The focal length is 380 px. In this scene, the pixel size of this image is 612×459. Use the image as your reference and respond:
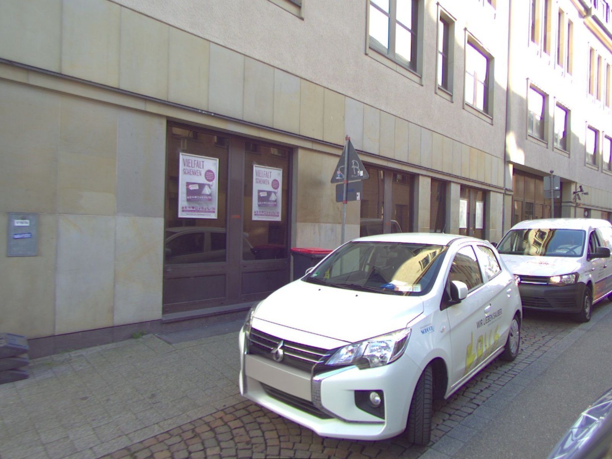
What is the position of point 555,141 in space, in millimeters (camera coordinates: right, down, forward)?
(10749, -3646, 16878)

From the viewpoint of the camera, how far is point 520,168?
15.9 m

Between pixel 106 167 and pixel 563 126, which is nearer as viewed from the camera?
pixel 106 167

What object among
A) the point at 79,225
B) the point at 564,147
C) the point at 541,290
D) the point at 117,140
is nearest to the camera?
the point at 79,225

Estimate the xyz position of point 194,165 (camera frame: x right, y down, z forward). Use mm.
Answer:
(-1593, -887, 5361)

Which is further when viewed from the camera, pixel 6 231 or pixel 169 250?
pixel 169 250

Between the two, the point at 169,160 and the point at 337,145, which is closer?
the point at 169,160

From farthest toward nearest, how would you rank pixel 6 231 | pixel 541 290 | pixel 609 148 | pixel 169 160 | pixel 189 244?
1. pixel 609 148
2. pixel 541 290
3. pixel 189 244
4. pixel 169 160
5. pixel 6 231

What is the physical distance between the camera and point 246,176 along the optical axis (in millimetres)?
5957

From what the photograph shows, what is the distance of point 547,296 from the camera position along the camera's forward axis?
6.48 m

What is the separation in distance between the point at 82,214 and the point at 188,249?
167cm

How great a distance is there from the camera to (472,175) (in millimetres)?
11763

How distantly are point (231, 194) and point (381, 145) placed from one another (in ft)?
13.1

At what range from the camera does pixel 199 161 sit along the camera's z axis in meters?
5.39

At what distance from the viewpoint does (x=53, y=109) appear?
3.97 m

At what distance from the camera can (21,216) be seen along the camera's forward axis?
3792mm

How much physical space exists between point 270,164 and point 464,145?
7.29m

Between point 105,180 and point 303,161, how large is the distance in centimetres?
331

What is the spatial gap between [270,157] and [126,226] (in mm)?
2642

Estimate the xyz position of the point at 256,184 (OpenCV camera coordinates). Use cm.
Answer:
(-82, -71, 614)

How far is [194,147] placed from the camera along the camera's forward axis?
539 cm

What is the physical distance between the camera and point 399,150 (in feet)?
29.2

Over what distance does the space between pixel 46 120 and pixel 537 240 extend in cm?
920
